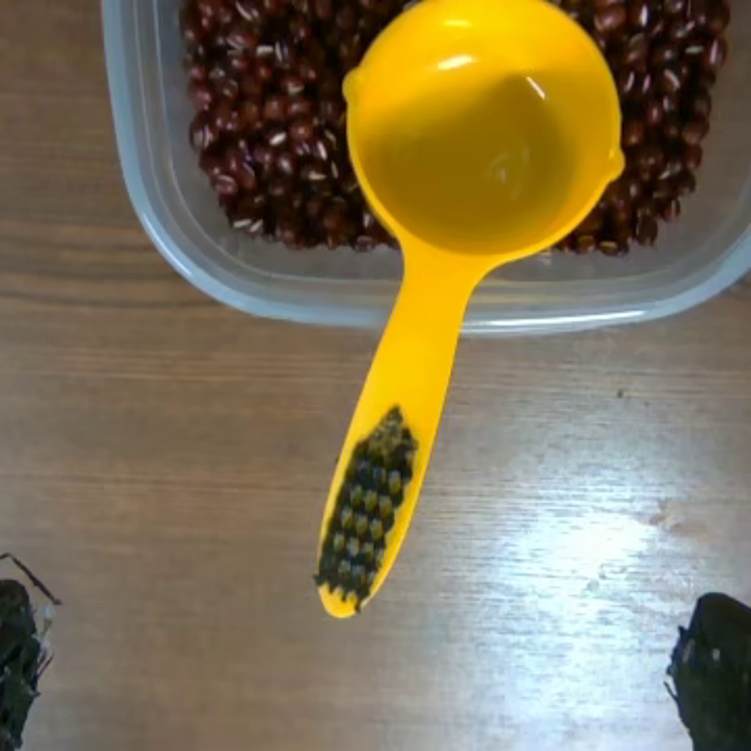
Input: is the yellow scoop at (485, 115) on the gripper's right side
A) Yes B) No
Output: A
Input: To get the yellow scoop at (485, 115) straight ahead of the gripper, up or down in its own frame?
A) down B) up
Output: B
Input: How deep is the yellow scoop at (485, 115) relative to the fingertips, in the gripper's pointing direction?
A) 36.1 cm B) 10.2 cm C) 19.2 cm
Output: B
